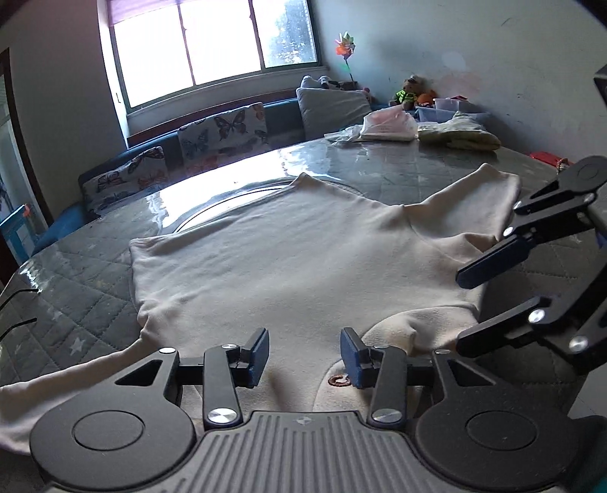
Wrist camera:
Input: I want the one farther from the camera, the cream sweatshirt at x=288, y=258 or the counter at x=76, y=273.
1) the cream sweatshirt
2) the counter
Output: 2
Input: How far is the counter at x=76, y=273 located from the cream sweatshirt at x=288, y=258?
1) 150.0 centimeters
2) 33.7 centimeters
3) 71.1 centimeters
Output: 2
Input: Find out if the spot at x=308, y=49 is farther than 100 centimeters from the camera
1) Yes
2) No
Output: 1
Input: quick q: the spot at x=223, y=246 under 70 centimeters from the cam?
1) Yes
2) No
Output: 1
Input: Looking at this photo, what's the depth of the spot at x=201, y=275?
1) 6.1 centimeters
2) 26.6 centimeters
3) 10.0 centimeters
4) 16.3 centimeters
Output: 2
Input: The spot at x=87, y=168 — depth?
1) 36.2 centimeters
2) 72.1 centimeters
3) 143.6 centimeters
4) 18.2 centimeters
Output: 3
